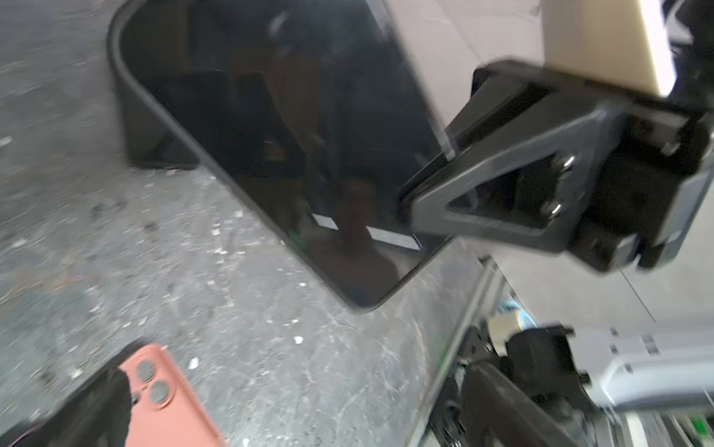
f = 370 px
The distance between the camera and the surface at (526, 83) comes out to 6.9in.
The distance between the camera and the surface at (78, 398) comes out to 2.9in.
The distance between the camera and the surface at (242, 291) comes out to 13.9in.
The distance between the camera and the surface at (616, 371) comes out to 17.1in.
